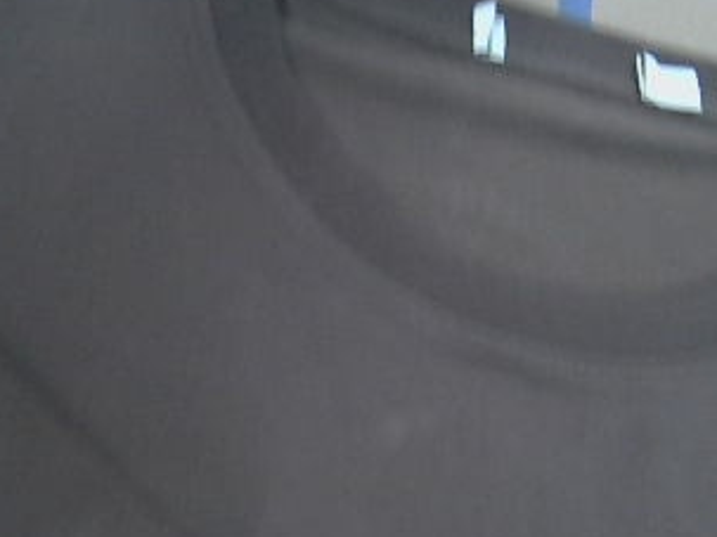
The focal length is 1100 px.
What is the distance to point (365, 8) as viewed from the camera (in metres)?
0.296

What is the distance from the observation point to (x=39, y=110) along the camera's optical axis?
25.6cm

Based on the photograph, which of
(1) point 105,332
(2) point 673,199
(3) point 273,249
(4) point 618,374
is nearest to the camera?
(1) point 105,332

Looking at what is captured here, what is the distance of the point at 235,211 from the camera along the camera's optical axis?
0.264 metres

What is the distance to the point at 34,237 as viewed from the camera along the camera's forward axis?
9.65 inches

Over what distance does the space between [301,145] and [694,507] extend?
0.135 metres

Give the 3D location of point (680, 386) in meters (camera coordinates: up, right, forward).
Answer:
(-0.031, 0.084, 0.291)

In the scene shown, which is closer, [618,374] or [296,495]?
[296,495]

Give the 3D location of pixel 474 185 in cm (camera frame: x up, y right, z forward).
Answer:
(2.1, 3.0, 29.1)

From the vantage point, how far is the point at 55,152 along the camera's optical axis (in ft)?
0.833

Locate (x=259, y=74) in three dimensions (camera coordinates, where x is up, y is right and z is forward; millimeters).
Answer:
(48, -25, 279)

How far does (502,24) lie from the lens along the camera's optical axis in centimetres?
30.9

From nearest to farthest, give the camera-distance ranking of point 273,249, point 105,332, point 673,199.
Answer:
point 105,332, point 273,249, point 673,199

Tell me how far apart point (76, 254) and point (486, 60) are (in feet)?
0.407

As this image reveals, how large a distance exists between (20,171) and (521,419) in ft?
0.438

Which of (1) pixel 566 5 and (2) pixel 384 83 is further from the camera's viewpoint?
(1) pixel 566 5

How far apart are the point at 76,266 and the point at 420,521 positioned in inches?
3.88

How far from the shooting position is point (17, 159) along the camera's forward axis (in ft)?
0.820

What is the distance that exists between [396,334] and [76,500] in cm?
8.6

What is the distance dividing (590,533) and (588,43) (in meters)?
0.136

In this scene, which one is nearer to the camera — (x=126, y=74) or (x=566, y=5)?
(x=126, y=74)

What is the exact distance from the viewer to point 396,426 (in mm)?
260

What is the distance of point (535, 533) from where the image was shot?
10.36 inches
